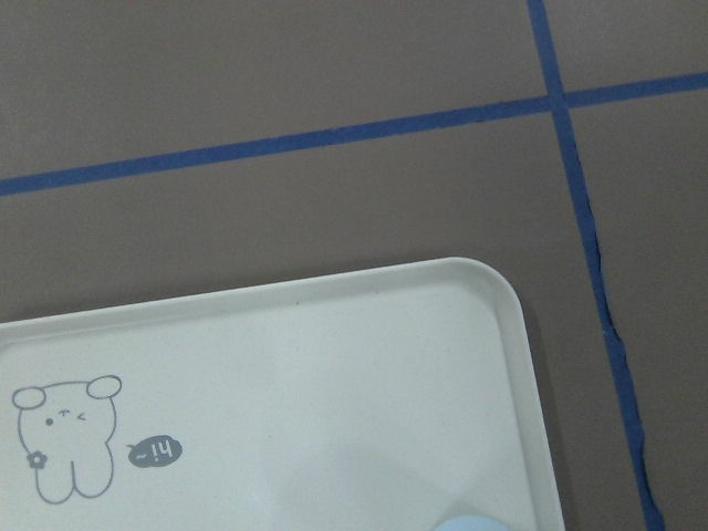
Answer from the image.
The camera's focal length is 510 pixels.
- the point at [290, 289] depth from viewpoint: 28.0 centimeters
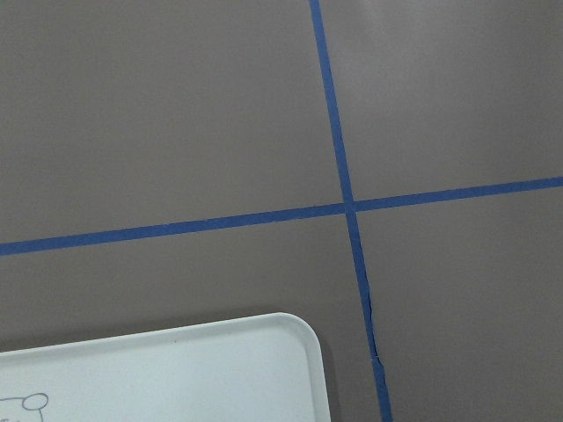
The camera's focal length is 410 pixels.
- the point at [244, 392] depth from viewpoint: 33.9 centimeters
